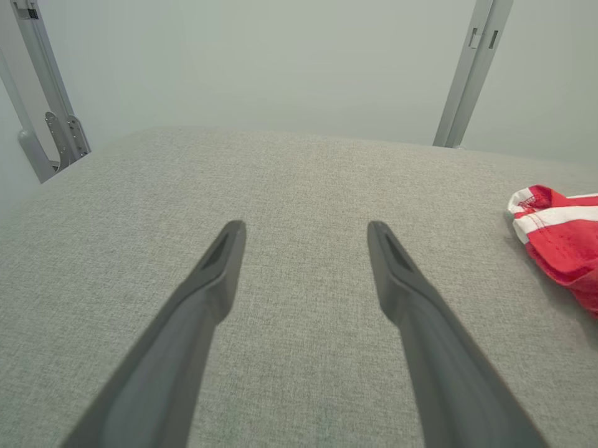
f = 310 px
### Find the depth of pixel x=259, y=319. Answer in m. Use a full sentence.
The range from the camera to pixel x=259, y=319 is 0.201 meters.

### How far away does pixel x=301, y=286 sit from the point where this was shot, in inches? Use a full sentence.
From where the picture was taken, pixel x=301, y=286 is about 8.7 inches away.

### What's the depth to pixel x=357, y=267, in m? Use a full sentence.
Pixel x=357, y=267 is at a depth of 0.235 meters.

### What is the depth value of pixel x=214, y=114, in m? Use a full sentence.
The distance between the lens and pixel x=214, y=114 is 0.774 meters.

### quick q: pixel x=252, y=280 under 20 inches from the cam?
yes

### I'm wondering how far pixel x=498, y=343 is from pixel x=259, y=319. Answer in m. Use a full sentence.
In the real scene, pixel x=259, y=319 and pixel x=498, y=343 are separated by 0.154 meters, point to point.

